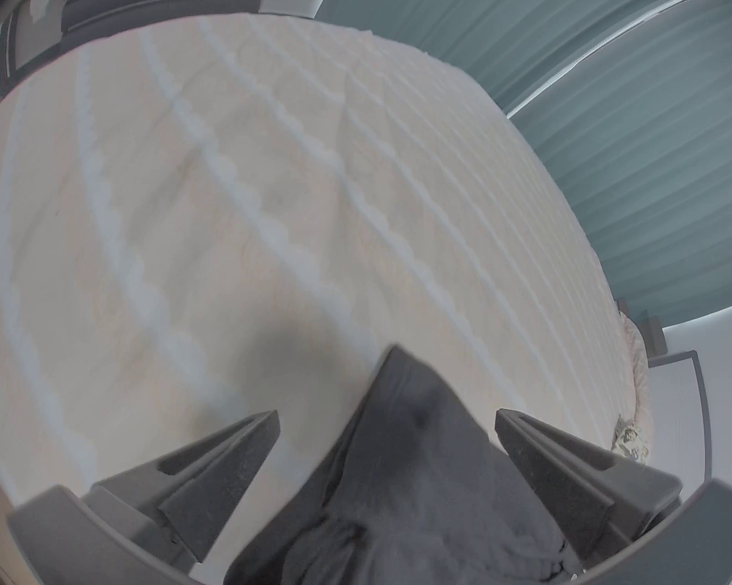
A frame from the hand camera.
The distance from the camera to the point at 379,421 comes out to 12.6 cm.
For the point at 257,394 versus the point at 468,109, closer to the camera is the point at 257,394.
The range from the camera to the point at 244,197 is 13.4 cm.
